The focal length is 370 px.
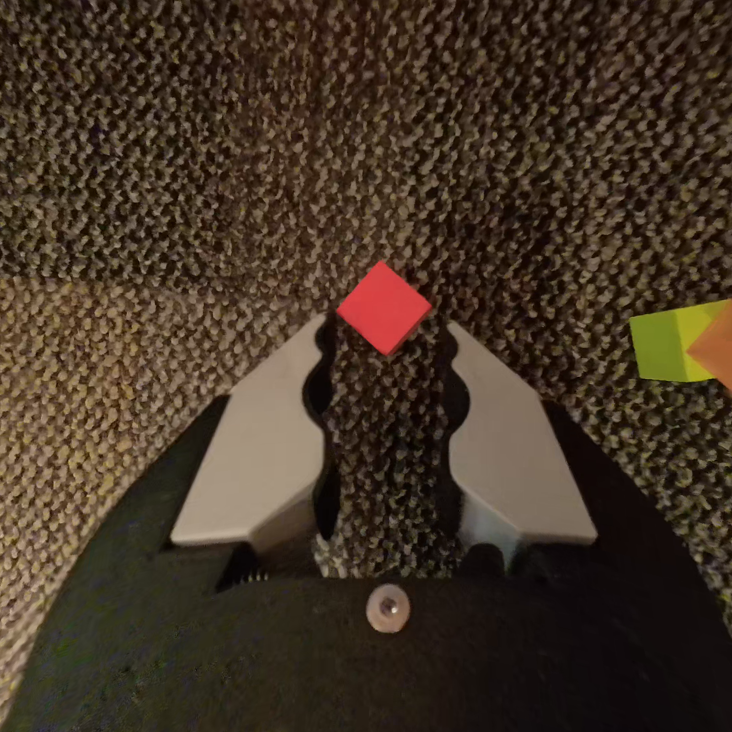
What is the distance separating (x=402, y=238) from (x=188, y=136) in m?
0.107

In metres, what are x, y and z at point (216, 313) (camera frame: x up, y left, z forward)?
(0.024, 0.066, 0.172)

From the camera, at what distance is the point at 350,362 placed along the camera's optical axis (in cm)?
16.3

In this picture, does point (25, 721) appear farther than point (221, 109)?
No

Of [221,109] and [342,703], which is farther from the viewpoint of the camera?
[221,109]

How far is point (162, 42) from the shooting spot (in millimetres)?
168

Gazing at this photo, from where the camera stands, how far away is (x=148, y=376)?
0.179m

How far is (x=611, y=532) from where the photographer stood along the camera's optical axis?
6.1cm

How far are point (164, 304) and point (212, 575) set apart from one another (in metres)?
0.147

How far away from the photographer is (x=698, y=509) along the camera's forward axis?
0.142 metres

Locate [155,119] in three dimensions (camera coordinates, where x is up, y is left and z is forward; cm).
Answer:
(11.1, 9.3, 17.1)

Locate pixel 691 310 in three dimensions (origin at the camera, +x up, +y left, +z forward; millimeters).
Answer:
(19, -109, 113)

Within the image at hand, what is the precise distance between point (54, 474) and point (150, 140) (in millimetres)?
162

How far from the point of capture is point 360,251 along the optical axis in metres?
0.160

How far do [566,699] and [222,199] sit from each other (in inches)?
7.50

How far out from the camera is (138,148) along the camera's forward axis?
17.3cm

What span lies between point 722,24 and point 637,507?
0.195m

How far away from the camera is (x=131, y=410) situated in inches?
7.16

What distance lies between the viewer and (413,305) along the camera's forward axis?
13.2 cm

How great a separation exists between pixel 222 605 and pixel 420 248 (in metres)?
0.139
